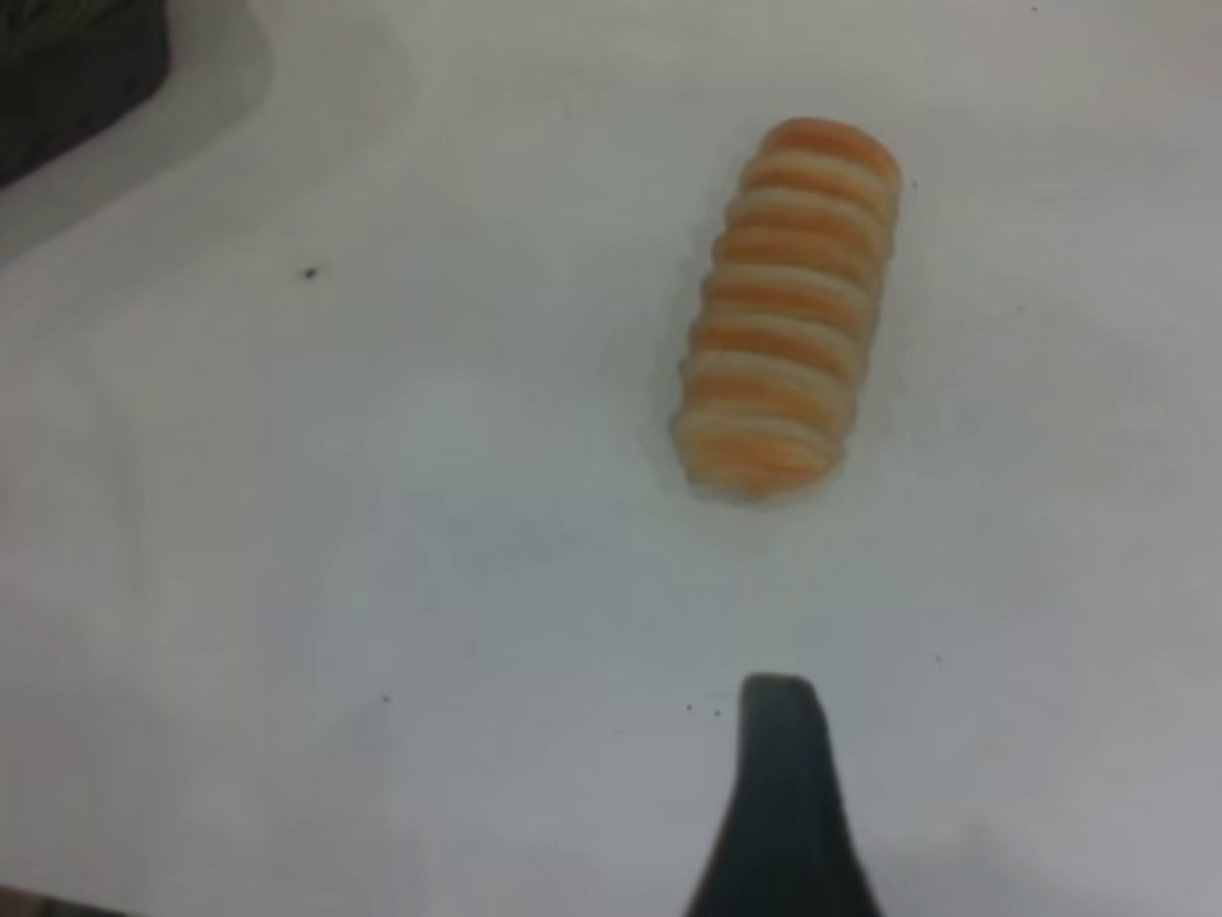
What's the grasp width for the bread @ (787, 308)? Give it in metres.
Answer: 0.063 m
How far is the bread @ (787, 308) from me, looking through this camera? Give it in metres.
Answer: 0.403 m
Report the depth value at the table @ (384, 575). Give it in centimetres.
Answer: 42.9 cm
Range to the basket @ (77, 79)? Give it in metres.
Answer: 0.467 m
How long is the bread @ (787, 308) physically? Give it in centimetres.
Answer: 14.4 cm
